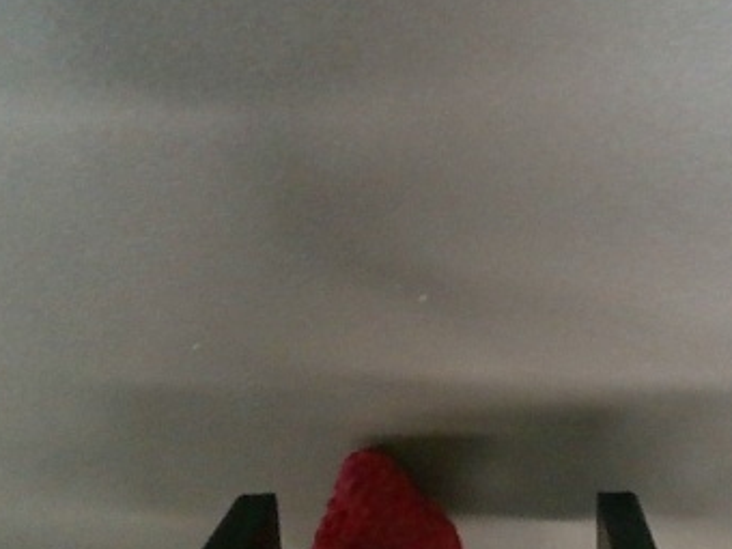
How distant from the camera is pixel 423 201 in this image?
14.8 cm

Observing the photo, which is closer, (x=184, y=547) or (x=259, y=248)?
(x=259, y=248)

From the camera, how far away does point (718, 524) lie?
166mm

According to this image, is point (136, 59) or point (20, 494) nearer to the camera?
point (136, 59)

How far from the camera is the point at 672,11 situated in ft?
0.411

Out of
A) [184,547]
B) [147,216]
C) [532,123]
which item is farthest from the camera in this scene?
[184,547]

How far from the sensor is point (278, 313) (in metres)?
0.163

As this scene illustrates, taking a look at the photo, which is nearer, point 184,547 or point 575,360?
point 575,360

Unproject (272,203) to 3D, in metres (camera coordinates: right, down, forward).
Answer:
(-0.016, -0.013, 0.153)

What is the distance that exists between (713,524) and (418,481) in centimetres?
6.2

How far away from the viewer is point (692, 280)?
145mm

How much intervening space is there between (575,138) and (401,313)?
4.6 centimetres

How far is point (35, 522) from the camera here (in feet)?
0.648

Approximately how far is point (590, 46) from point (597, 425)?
0.244 ft

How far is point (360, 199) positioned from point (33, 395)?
8.2 centimetres

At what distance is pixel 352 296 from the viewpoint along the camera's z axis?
159 mm

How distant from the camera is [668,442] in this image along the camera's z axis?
6.31 inches

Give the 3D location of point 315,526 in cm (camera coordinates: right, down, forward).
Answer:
(-1.0, 5.3, 18.4)

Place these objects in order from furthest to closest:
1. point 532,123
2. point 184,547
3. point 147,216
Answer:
point 184,547, point 147,216, point 532,123

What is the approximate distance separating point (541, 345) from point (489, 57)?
0.181ft

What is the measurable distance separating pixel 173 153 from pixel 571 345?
0.080 metres

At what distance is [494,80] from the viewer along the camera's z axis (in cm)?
13.6

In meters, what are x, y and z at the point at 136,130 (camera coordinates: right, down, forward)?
(-0.040, -0.026, 0.152)
